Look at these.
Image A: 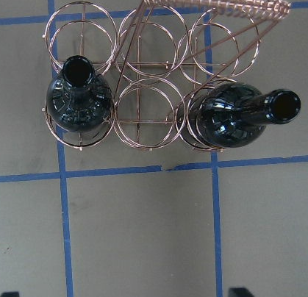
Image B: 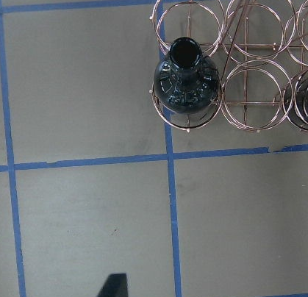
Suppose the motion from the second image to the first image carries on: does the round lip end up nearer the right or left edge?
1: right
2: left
2
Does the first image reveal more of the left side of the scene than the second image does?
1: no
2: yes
1
